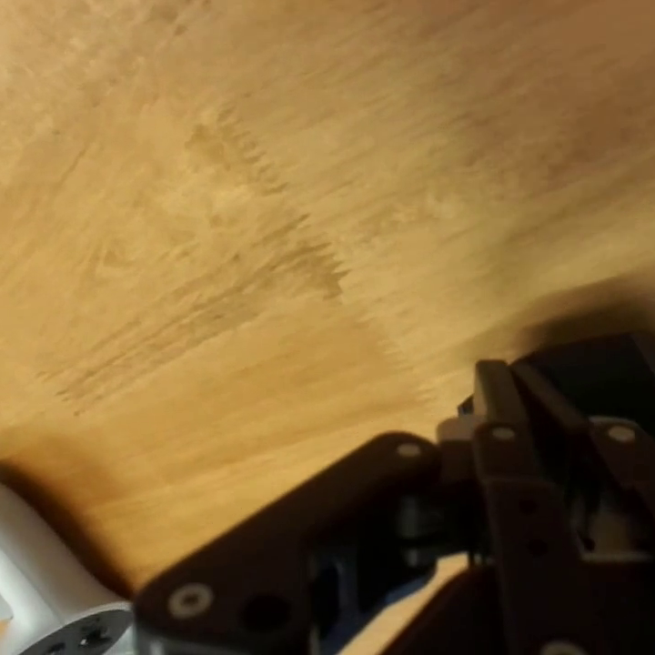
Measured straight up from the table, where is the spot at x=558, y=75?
Approx. 0.0 cm.
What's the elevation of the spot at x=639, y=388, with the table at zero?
Approx. 2.4 cm.
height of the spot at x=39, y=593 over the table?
Approx. 3.0 cm.
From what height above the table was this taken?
Approx. 15.3 cm.
